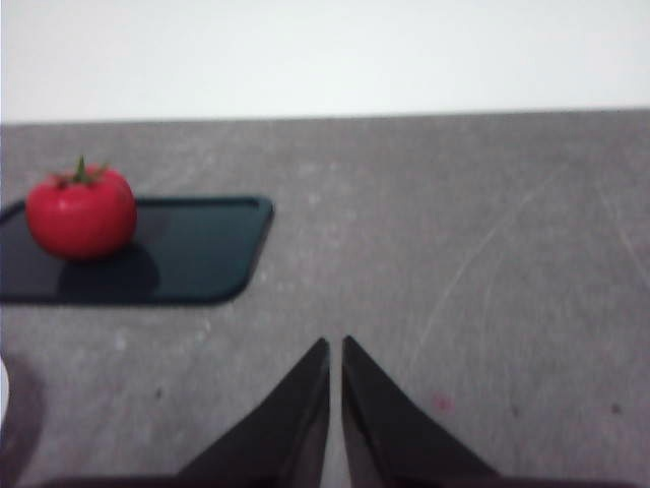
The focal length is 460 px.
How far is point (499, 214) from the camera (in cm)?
42.2
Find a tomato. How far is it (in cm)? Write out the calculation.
Pixel: (82, 214)
Edges: (59, 175), (107, 255)
Span in pixels = sqrt((107 - 59)**2 + (255 - 175)**2) = 93 px
True span ~ 7.1 cm
Depth = focal length * true span / span in pixels = 460 * 7.1 / 93 = 35.1 cm
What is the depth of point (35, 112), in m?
0.709
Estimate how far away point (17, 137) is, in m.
0.664
